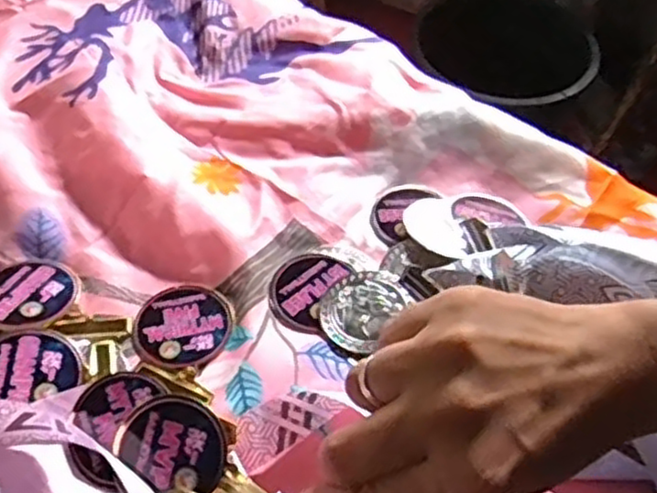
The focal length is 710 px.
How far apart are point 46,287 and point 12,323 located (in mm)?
29

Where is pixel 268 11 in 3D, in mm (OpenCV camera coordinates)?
(-44, -173, 524)

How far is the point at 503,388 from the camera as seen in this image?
0.770 ft

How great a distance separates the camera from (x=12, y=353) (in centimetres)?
34.4

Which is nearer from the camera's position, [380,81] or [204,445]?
[204,445]

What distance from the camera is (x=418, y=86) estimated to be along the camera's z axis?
477 mm

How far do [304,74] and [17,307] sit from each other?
23.9 centimetres

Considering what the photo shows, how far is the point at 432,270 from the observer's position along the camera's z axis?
0.370 meters

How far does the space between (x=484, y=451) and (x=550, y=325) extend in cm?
5.7

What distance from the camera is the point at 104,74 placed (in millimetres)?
458

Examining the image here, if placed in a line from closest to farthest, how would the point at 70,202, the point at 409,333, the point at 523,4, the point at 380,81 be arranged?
1. the point at 409,333
2. the point at 70,202
3. the point at 380,81
4. the point at 523,4

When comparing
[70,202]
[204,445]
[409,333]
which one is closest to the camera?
[409,333]

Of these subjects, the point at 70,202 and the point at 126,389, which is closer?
the point at 126,389

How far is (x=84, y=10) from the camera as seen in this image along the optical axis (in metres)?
0.524

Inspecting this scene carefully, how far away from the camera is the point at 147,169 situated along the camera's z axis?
1.349 ft

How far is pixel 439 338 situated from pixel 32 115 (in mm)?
325

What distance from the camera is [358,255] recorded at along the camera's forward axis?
40.7 centimetres

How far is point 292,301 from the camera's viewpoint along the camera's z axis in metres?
0.379

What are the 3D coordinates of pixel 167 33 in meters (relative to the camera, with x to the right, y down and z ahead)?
(-0.116, -0.154, 0.513)

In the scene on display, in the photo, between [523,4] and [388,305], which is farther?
[523,4]

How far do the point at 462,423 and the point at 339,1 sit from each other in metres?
1.534

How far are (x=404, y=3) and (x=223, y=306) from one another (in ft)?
4.523

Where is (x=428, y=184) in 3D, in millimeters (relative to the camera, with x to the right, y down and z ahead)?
(62, -39, 445)
